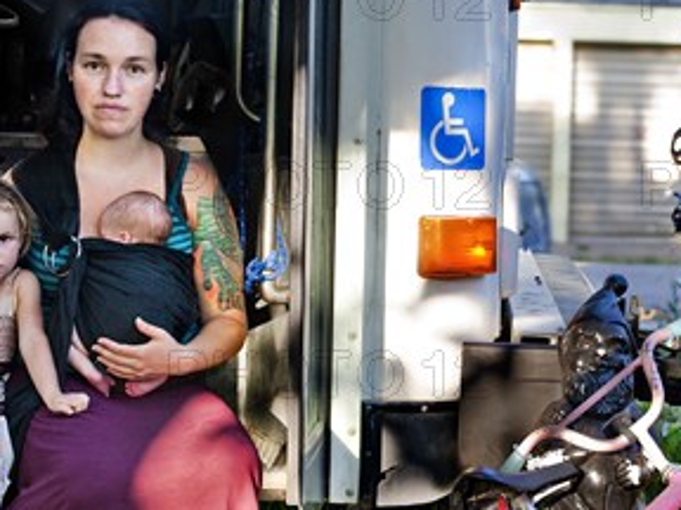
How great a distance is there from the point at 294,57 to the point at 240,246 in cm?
66

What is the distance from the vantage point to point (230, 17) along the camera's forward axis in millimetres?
6331

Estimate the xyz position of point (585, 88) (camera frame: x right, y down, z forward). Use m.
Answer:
(2.89, -1.97, 23.72)

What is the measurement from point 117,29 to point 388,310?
109 centimetres

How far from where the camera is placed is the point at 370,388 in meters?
5.60

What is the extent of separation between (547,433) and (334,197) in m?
0.90

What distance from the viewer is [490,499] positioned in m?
5.13

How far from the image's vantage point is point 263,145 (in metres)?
5.75

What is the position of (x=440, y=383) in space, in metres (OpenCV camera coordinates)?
(0.28, 0.36, 5.63)

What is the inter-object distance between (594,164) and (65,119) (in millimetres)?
18539

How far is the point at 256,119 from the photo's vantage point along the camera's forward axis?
5896mm

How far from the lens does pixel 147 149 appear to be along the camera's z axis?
566 cm

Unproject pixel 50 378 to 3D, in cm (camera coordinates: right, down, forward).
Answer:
(-78, 33, 546)

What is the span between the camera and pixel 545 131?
78.0 feet

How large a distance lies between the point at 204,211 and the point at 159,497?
0.82 meters

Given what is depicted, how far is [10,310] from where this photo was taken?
5455 millimetres

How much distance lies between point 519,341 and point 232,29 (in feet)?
4.26

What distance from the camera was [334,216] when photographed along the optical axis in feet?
18.1
